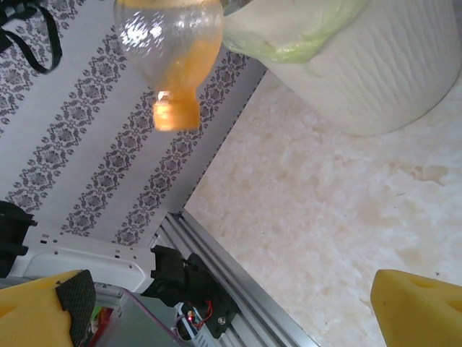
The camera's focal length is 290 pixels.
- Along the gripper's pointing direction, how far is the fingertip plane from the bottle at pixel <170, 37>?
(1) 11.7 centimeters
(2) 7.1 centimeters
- 1
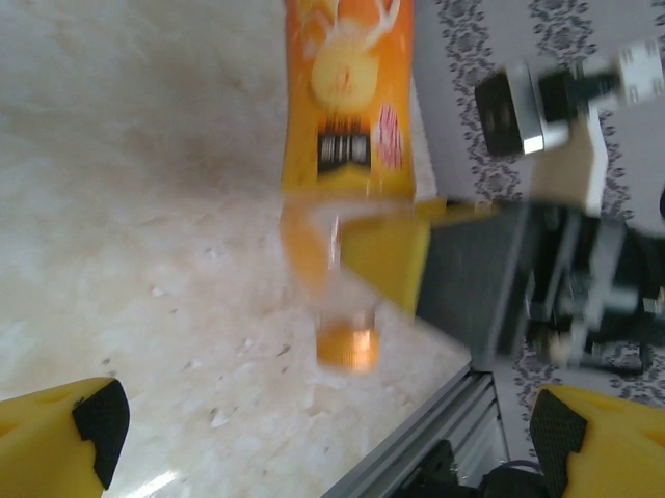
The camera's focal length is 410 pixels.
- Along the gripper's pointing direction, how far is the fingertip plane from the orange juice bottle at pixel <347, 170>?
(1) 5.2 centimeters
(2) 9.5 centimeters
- 2
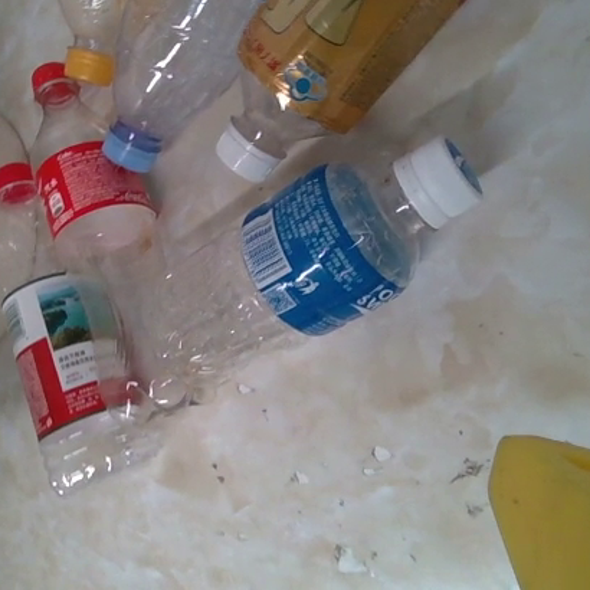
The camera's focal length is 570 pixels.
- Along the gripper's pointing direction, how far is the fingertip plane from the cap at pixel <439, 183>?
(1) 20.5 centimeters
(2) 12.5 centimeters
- 2
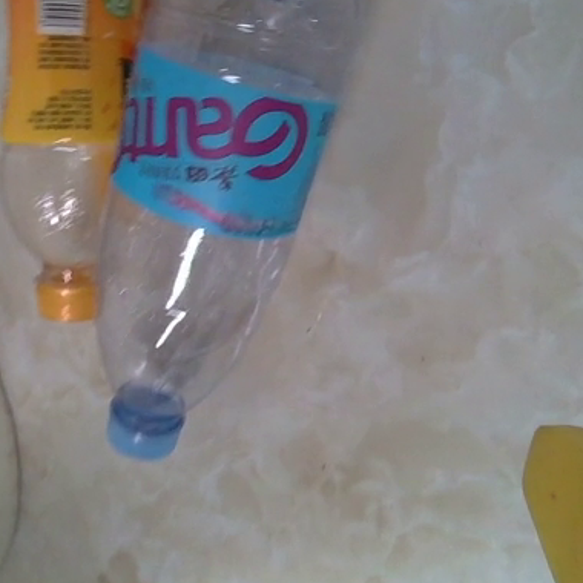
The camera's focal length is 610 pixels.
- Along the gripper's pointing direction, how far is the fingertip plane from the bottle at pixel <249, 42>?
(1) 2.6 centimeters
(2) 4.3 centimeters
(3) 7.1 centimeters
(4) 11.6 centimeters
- 4
